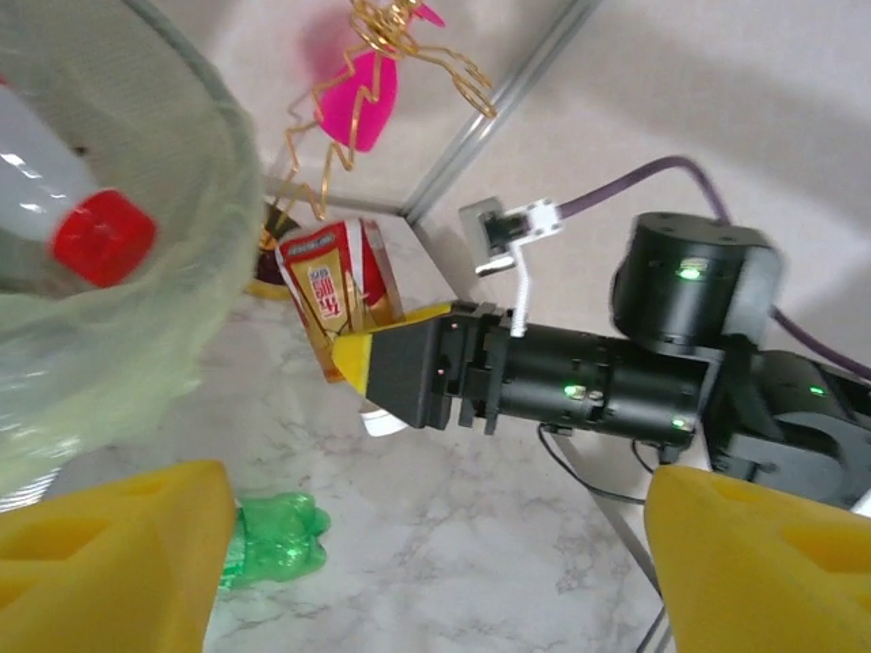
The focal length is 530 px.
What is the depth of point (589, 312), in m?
0.803
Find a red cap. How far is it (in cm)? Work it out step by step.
Location: (104, 238)
Endpoints: (77, 274), (130, 203)
Size in the image = sqrt((130 - 77)^2 + (274 - 203)^2) = 89 px
True size: about 2.9 cm
Depth = focal length * true size / size in the image = 530 * 2.9 / 89 = 17.3 cm
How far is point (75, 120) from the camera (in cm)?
26.3
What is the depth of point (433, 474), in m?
0.577
